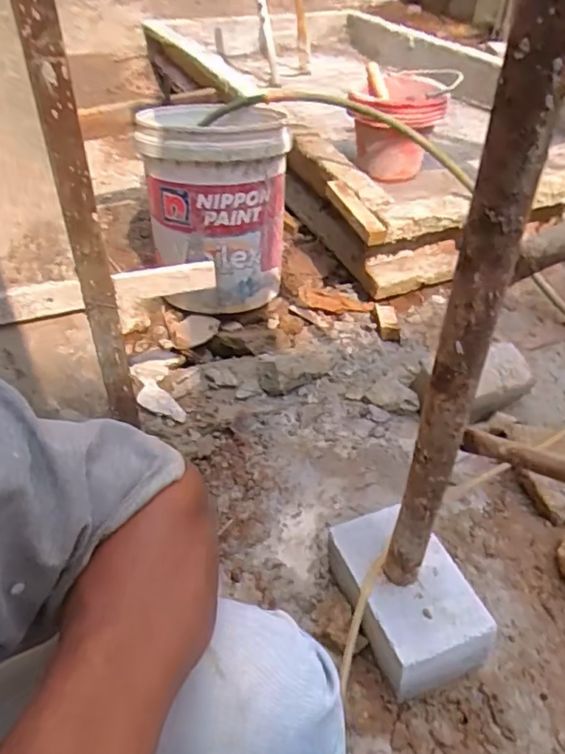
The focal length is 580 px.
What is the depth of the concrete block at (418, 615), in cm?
75.7
